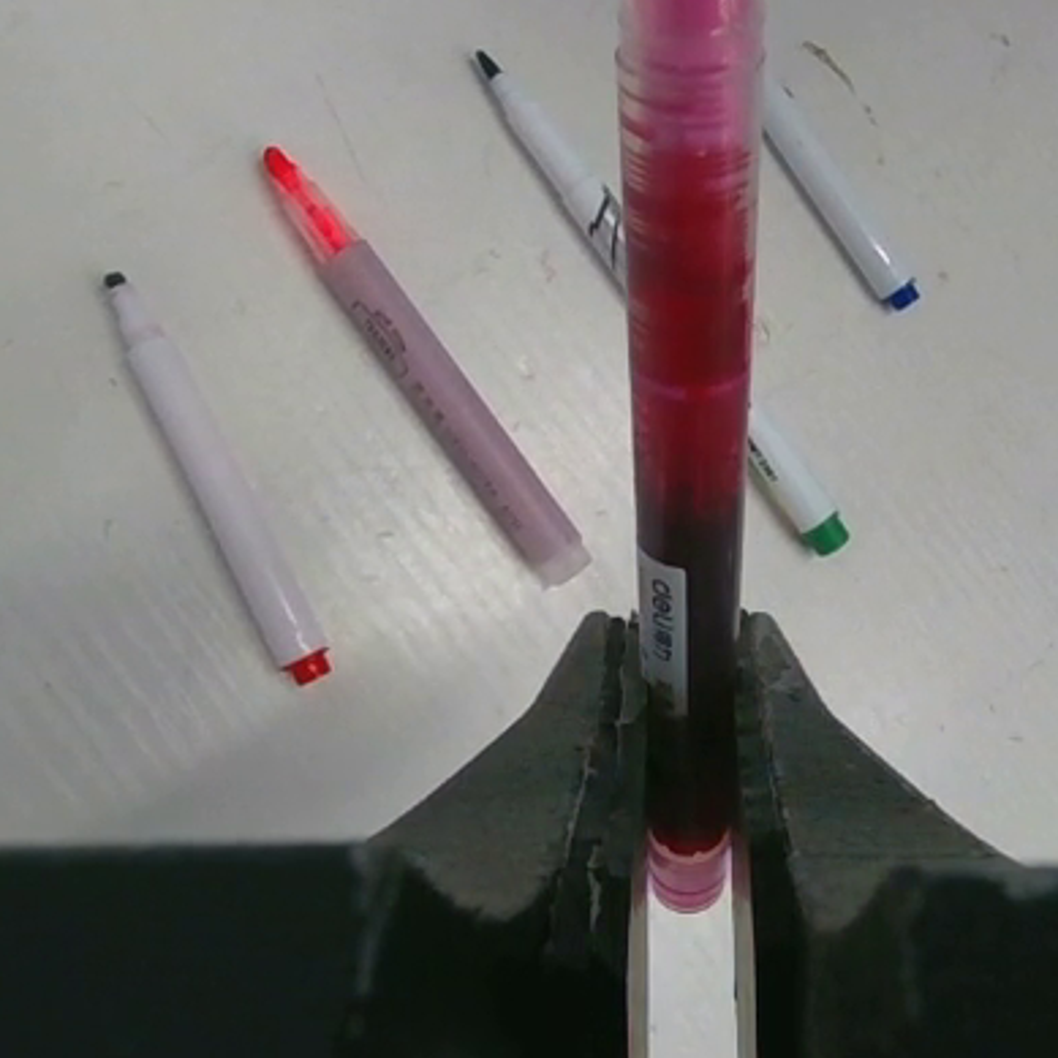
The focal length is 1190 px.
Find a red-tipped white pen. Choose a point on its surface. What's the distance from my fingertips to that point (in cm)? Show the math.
Where the fingertips would meet: at (696, 633), depth ≈ 14.9 cm
Red-tipped white pen: at (216, 477), depth ≈ 22.5 cm
Forward = object depth - fingertip depth = 22.5 - 14.9 = 7.6 cm
Right of the fingertips ≈ -9.2 cm
Down from the fingertips ≈ -2.0 cm
Straight-line distance = √(forward² + right² + down²) = √(7.6² + (-9.2)² + (-2.0)²) = 12.1 cm
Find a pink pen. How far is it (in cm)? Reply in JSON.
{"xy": [425, 382], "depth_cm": 24.0}
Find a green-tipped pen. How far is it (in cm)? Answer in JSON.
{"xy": [779, 471], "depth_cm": 27.1}
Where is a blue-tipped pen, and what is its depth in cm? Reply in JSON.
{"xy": [833, 205], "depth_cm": 28.6}
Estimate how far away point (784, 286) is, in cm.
28.3
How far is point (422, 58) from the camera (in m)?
0.256
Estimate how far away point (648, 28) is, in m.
0.075
